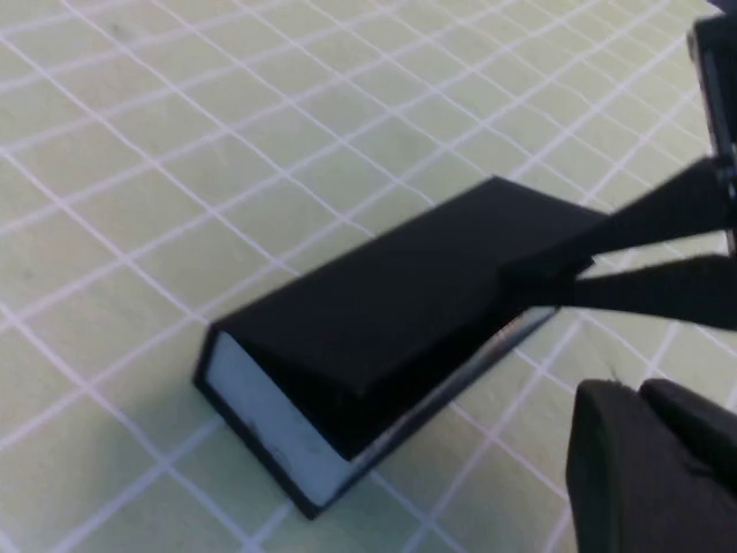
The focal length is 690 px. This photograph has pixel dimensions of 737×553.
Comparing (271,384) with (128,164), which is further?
(128,164)

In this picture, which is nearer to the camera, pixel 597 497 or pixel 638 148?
pixel 597 497

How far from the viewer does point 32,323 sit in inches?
9.58

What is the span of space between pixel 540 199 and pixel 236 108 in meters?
0.17

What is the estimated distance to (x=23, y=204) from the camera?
27.8cm

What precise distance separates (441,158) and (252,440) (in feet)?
0.71

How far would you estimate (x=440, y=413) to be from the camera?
269 millimetres

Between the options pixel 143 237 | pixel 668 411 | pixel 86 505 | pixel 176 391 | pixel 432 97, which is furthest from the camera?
pixel 432 97

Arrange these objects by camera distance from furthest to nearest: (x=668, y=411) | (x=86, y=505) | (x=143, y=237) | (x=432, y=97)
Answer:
(x=432, y=97) > (x=143, y=237) > (x=86, y=505) > (x=668, y=411)

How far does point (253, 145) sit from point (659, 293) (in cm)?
21.4

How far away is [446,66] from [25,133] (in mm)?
270

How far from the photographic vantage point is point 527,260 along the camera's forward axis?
22.3 cm

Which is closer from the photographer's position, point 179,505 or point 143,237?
point 179,505

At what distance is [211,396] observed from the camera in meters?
0.24

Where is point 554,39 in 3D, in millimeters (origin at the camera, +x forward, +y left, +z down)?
(544, -148, -191)

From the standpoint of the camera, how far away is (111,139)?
31.8 cm

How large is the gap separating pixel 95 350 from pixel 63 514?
0.06 metres

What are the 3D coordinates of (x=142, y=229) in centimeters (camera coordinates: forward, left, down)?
(28.8, 9.2, -2.3)

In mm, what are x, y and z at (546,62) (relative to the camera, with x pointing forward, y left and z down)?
(514, -134, -164)

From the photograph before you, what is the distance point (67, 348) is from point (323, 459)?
3.97 inches

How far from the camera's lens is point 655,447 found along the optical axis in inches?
3.36

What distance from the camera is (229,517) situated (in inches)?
8.49

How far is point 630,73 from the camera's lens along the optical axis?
21.20 inches
